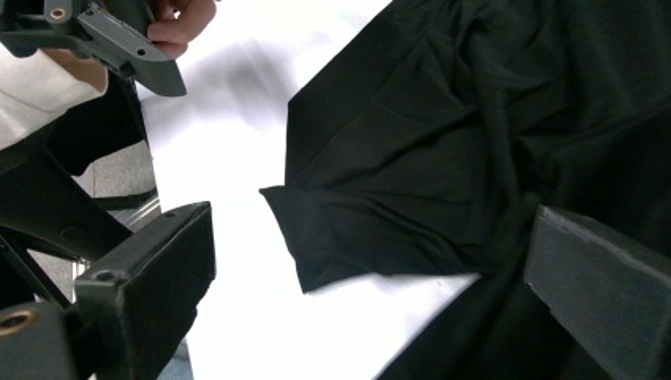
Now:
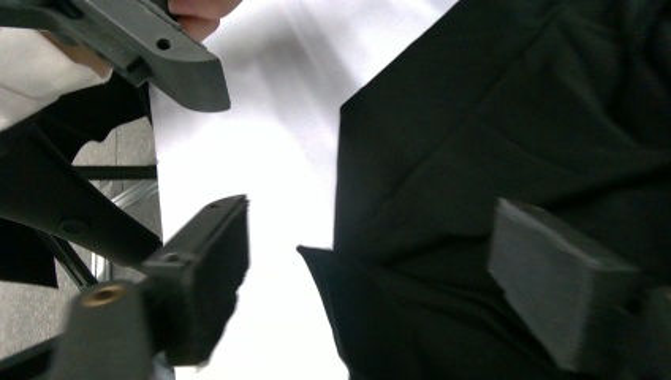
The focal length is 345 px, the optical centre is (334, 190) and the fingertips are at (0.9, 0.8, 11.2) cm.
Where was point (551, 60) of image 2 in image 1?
[420, 61]
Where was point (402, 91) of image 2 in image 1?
[327, 88]
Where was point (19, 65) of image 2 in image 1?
[36, 84]
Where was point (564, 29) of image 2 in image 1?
[428, 40]
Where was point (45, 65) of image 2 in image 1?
[55, 83]
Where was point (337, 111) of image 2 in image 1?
[286, 106]
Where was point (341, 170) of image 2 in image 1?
[288, 140]
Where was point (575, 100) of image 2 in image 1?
[432, 83]
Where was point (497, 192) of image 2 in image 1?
[384, 140]
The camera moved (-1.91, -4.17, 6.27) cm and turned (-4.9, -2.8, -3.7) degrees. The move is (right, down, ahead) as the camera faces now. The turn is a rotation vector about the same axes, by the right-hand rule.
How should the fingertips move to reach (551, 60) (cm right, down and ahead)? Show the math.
In image 1: (420, 61)
Lens distortion: small
Corrected for the turn = (420, 61) rotated by (4.9, 2.8, 3.7) degrees = (451, 31)
Disparity in x = 451 - 551 = -100 px
Pixels from centre = 451 - 334 = 117 px
Depth = (focal length × move right - pixels from centre × move ahead) / disparity = (345 × (-1.91) - 117 × 6.27) / (-100) = (-658.95 - 733.59) / (-100) = -1392.54 / (-100) = 13.9 cm
Right of the camera ≈ 8.9 cm
Down from the camera ≈ -5.3 cm
From the fingertips = (right, down, depth) - fingertips = (8.9, -5.3, 13.9) - (0.9, 0.8, 11.2) = (8.0, -6.1, 2.7) cm
Between the fingers? no
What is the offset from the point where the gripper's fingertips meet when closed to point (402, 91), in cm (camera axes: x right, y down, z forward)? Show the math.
In image 1: (327, 88)
Lens distortion: small
Corrected for the turn = (327, 88) rotated by (4.9, 2.8, 3.7) degrees = (352, 55)
Disparity in x = 352 - 402 = -50 px
Pixels from centre = 352 - 334 = 18 px
Depth = (focal length × move right - pixels from centre × move ahead) / disparity = (345 × (-1.91) - 18 × 6.27) / (-50) = (-658.95 - 112.86) / (-50) = -771.81 / (-50) = 15.4 cm
Right of the camera = (x - centre x) × depth / focal length = (402 - 334) × 15.4 / 345 = 3.0 cm
Down from the camera = (y - centre y) × depth / focal length = (91 - 190) × 15.4 / 345 = -4.4 cm
From the fingertips = (right, down, depth) - fingertips = (3.0, -4.4, 15.4) - (0.9, 0.8, 11.2) = (2.1, -5.2, 4.2) cm
Between the fingers? no
